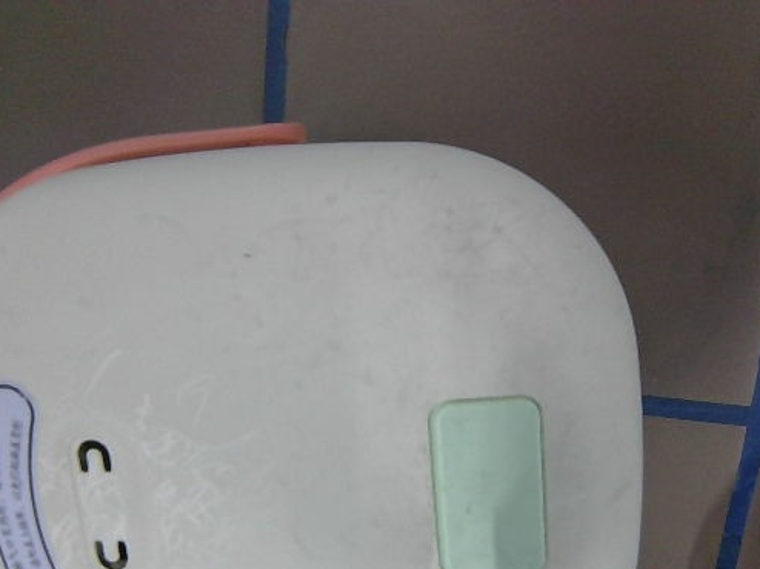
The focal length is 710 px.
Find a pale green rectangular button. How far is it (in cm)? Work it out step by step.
Position in the image: (485, 442)
Opposite edges: (434, 492), (543, 486)
Span in the image = √((543 − 434)² + (492 − 486)²) = 109 px
Real span ≈ 2.6 cm
Depth = focal length × real span / span in the image = 710 × 2.6 / 109 = 16.9 cm
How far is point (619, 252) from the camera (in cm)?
33.2
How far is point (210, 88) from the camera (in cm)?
32.9
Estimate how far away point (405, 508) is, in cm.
16.8
